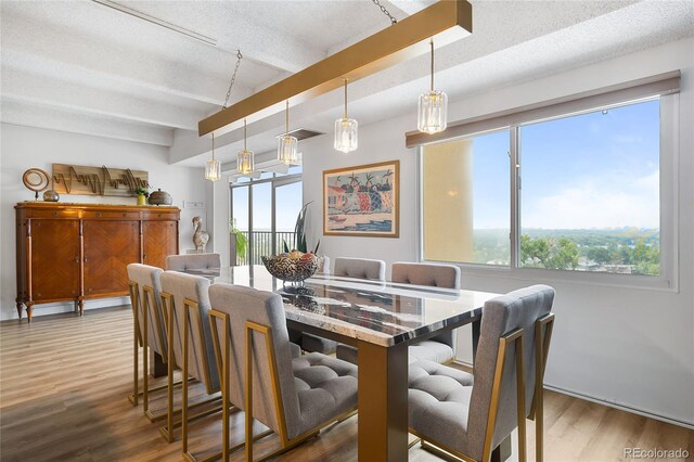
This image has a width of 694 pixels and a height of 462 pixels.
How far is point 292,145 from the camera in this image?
259 centimetres

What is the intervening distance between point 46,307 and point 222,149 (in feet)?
10.4

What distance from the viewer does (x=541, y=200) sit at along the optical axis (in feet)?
9.64

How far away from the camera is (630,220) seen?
8.30 ft

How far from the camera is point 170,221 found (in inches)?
230

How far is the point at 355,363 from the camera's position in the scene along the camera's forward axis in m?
2.13

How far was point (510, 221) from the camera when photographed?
3.08 metres

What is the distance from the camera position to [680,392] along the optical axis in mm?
2244

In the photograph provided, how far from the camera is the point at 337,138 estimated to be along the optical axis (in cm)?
215

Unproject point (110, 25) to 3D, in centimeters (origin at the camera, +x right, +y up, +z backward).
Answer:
(-180, 156, -294)

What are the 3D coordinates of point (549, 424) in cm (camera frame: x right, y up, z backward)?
(118, -113, -226)

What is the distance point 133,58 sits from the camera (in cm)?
343

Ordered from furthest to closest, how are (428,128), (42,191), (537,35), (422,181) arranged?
1. (42,191)
2. (422,181)
3. (537,35)
4. (428,128)

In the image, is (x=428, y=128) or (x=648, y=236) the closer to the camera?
(x=428, y=128)

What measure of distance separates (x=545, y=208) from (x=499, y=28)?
1333mm

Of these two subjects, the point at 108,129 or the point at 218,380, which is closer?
the point at 218,380

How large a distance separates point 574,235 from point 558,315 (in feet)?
1.89

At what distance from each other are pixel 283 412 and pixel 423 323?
0.60 m

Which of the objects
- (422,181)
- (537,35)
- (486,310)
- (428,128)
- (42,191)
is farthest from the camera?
(42,191)

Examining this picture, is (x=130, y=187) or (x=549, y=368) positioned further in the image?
(x=130, y=187)

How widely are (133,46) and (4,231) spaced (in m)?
3.35

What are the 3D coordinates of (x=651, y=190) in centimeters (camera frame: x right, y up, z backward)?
(192, 26, -244)

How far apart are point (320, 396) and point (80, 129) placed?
5498mm
